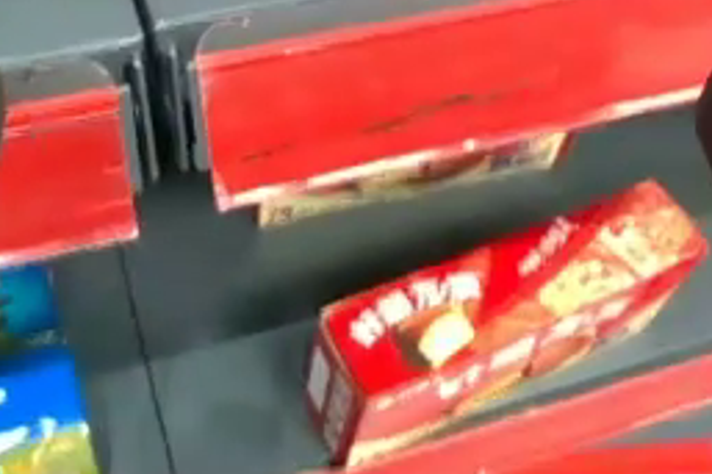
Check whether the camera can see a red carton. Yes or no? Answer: Yes.
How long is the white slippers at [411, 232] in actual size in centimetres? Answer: Can't see any white slippers.
